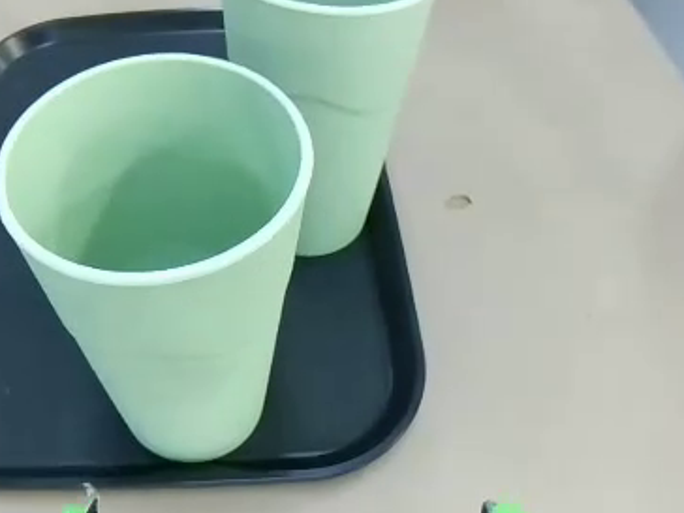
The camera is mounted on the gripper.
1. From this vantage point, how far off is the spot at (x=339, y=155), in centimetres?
29.2
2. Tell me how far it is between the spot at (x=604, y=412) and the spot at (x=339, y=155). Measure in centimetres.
18.5
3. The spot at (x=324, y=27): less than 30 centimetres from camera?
yes
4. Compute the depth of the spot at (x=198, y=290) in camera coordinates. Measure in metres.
0.161
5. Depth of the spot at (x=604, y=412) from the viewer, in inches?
12.9
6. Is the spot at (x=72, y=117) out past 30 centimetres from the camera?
no
